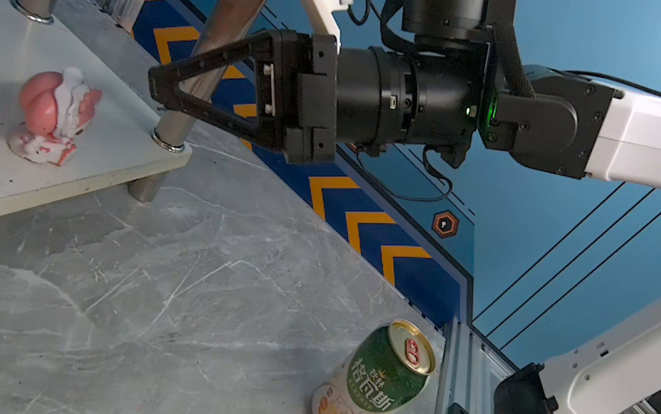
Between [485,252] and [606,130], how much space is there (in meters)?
0.443

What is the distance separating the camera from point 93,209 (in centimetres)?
42.7

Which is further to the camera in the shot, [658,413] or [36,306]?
[658,413]

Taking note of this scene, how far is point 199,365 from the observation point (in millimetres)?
367

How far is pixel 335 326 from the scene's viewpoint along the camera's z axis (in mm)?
509

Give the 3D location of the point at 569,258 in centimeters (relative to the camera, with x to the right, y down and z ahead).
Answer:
(38.7, 7.7, 63.7)

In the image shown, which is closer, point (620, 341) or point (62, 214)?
point (620, 341)

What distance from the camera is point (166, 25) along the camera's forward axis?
2.560 ft

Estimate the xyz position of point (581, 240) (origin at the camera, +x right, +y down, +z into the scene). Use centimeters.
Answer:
(39.8, 4.9, 62.4)

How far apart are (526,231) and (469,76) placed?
0.439m

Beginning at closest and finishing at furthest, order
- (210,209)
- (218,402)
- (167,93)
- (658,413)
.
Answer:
(167,93) < (218,402) < (210,209) < (658,413)

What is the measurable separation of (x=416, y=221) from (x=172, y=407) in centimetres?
47.8

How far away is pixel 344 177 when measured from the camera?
0.737 metres

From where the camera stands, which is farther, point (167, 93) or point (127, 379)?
point (127, 379)

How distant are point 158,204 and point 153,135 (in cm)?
7.5

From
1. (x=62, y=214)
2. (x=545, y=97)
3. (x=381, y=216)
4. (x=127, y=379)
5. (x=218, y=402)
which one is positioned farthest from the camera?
(x=381, y=216)

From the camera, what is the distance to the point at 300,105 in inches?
9.93

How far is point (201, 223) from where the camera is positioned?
0.500 meters

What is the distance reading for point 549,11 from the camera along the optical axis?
58.1 cm

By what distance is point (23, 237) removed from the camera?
36.6cm

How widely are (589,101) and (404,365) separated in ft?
0.737

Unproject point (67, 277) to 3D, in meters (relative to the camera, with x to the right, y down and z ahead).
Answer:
(-0.195, 0.053, 0.360)

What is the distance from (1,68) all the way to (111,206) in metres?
0.122
